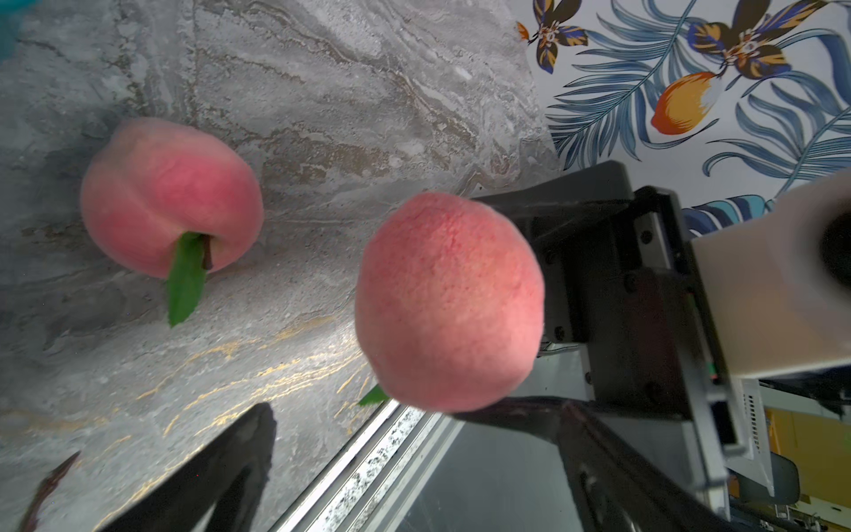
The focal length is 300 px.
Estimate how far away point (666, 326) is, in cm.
12.1
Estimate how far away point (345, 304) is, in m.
0.255
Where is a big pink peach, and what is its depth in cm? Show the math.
Position in the image: (166, 181)
Edge pixels: (149, 274), (195, 129)
Size in the image = √((195 − 149)² + (274 − 129)²) = 152 px
Real size ≈ 7.0 cm
Depth = focal length × real size / size in the image = 300 × 7.0 / 152 = 13.8 cm
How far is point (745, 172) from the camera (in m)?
0.450
